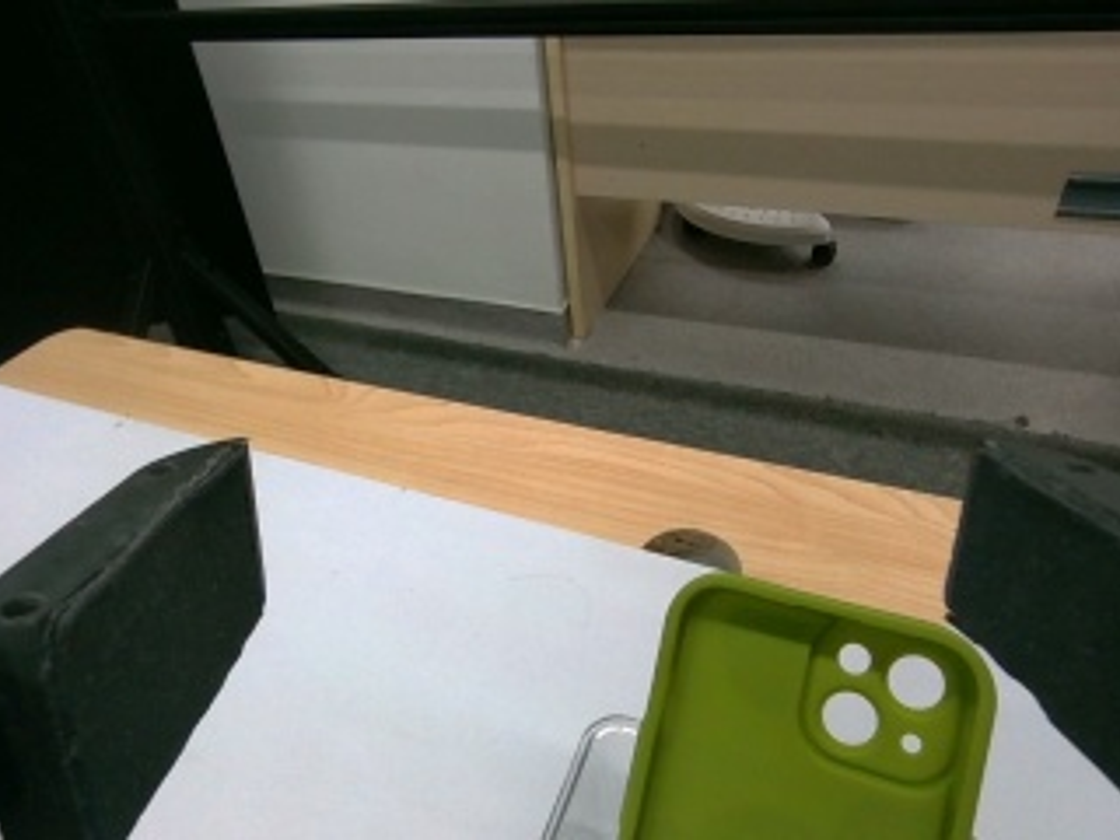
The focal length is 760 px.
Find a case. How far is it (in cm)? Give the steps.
Location: (803, 726)
Opposite edges: (652, 700), (980, 769)
Apparent size = sqrt((980 - 652)^2 + (769 - 700)^2) = 335 px
Physical size: about 7.6 cm
Distance from the camera = focal length * physical size / apparent size = 760 * 7.6 / 335 = 17.2 cm
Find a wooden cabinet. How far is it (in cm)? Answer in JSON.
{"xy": [918, 120], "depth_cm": 112.8}
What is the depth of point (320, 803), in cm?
27.2
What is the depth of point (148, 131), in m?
1.37
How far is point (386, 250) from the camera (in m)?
1.67
